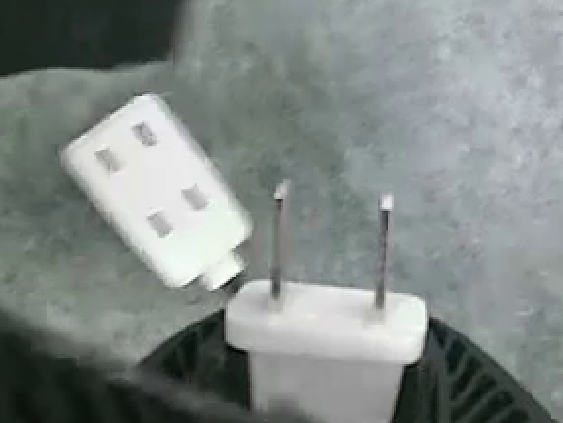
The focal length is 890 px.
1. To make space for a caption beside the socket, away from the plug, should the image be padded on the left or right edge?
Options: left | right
left
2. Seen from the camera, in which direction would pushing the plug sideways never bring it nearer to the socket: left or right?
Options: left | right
right
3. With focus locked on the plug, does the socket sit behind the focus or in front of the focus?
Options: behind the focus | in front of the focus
behind the focus
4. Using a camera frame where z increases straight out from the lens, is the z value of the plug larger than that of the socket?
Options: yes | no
no
